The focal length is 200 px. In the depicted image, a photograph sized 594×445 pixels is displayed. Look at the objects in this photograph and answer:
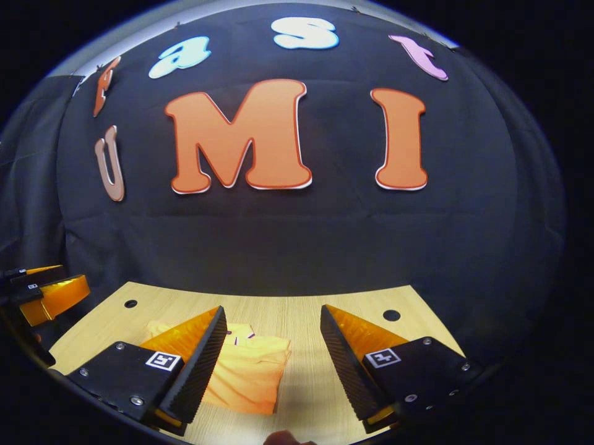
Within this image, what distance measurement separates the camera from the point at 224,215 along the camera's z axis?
1.532 feet

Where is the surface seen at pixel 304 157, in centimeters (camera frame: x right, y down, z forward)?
(1.9, -16.1, 41.6)

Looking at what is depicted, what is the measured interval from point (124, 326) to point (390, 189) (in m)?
0.83

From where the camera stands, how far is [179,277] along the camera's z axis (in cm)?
54.5

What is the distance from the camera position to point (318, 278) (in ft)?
1.81

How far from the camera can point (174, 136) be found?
1.255ft

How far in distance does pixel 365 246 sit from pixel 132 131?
2.519ft

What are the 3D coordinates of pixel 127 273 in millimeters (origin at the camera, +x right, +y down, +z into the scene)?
(-639, 223, 529)

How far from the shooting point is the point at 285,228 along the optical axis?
48.5cm

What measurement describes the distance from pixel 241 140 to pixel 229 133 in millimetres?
35

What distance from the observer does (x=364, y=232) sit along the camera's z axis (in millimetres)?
493

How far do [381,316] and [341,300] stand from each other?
0.14 meters

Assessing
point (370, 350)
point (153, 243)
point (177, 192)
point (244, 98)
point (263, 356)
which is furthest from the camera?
point (153, 243)

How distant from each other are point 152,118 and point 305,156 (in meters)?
0.43

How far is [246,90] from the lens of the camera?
0.35m

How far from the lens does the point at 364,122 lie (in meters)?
0.38

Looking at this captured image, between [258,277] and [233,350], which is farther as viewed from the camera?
[258,277]

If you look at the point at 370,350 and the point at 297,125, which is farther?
the point at 297,125

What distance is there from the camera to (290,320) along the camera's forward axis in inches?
18.30

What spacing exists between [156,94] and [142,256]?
0.59 metres

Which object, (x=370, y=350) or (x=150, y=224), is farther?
(x=150, y=224)

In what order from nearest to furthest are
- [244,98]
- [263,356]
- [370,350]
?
[370,350] → [263,356] → [244,98]

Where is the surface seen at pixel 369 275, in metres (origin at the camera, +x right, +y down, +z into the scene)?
(0.225, 0.178, 0.555)
